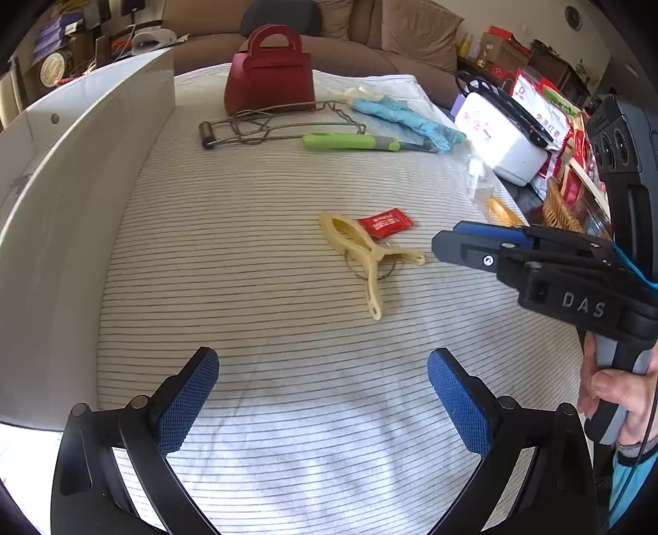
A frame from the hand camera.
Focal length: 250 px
> The striped tablecloth at <255, 230> vs the spot at pixel <434, 85>, which is nearer the lens?
the striped tablecloth at <255, 230>
> The spot at pixel <359, 188> and the spot at pixel <276, 219>: which is further from the camera?
the spot at pixel <359, 188>
> Estimate the camera's range to the spot at pixel <288, 376>. [centimetres]
~13.6 cm
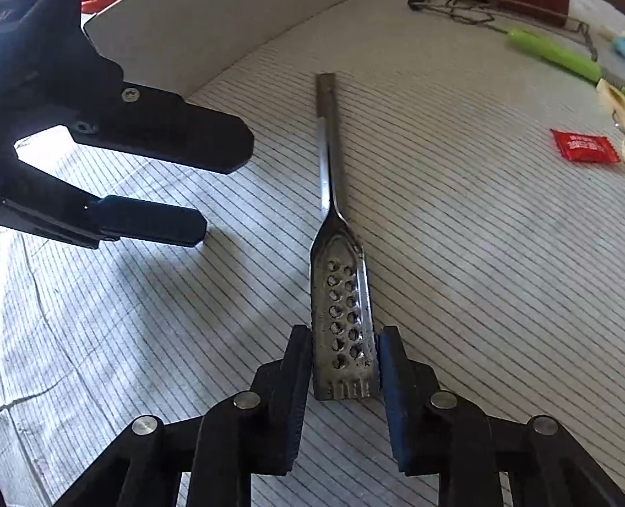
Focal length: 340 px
> The small red foil packet at <585, 145> vs the spot at pixel <517, 55>, which is nearer the lens?
the small red foil packet at <585, 145>
> The long grey metal spatula at <332, 203> and the spot at pixel <428, 431>: which is further from the camera?
the long grey metal spatula at <332, 203>
> Estimate the camera's range to the spot at pixel <534, 257>. [centimetres]
~13.2 cm
